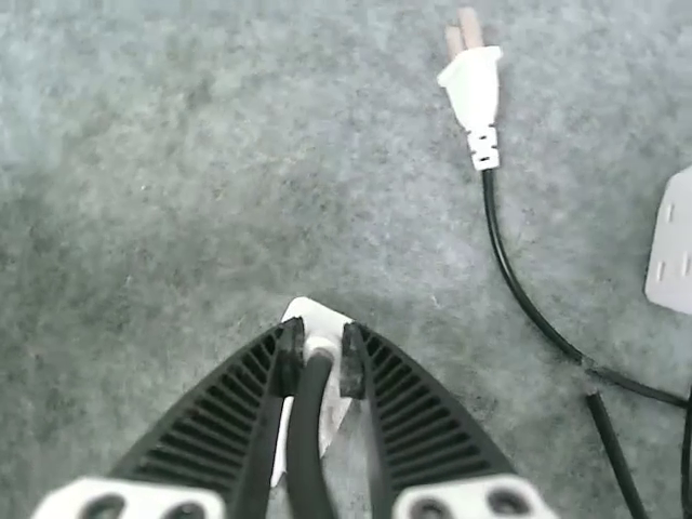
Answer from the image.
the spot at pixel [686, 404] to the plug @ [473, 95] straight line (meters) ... 0.126
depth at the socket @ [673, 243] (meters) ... 0.157
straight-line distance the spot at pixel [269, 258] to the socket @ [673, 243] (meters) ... 0.131
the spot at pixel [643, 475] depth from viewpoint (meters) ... 0.164
